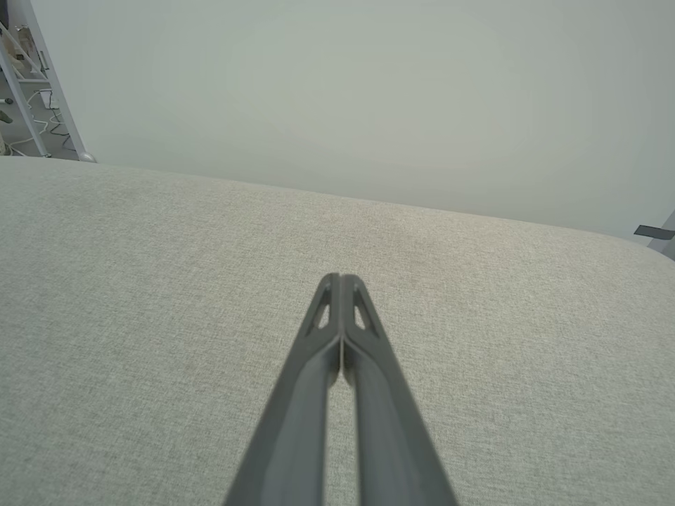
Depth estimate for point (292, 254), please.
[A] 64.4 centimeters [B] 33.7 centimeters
B
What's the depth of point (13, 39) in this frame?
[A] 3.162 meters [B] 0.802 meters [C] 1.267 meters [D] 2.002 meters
D
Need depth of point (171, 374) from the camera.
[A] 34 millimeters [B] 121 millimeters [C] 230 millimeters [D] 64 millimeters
C
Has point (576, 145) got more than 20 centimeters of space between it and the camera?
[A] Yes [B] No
A
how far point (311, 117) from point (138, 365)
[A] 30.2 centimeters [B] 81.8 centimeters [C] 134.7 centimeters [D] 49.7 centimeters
D
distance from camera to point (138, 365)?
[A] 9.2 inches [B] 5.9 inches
A
